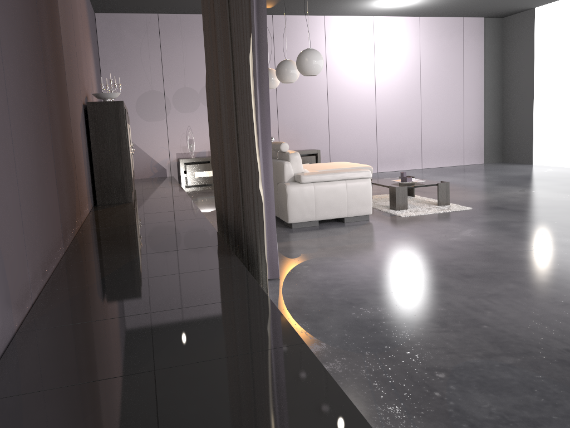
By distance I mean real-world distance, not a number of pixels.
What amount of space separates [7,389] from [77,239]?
219cm

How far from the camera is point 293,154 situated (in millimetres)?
5119

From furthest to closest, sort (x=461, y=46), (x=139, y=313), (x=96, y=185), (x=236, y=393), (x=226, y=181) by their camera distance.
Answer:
(x=461, y=46) > (x=96, y=185) > (x=226, y=181) > (x=139, y=313) > (x=236, y=393)

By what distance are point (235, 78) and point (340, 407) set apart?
2312mm

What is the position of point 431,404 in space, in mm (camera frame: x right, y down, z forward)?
(535, 784, 1798)

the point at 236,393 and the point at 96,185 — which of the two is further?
the point at 96,185

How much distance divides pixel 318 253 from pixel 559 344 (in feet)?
6.61

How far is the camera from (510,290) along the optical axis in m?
2.91

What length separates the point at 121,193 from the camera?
5.26 meters

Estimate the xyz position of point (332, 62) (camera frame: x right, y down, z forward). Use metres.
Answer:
(0.88, -2.39, 9.27)

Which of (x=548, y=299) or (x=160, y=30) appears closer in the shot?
(x=548, y=299)

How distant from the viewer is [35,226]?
2420 millimetres

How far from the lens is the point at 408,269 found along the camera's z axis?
342 cm

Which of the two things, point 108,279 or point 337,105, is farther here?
point 337,105

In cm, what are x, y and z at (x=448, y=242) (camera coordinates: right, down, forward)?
(136, 44, 409)

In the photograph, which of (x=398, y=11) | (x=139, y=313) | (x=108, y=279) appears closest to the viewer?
(x=139, y=313)

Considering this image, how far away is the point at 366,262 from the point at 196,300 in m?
1.80

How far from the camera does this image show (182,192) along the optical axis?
232 inches

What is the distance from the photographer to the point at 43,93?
2941 mm

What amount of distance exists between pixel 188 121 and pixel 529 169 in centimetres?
624

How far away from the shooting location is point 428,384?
1.94 meters

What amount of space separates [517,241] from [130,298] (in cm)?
317

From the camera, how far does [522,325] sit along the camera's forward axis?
7.97 ft
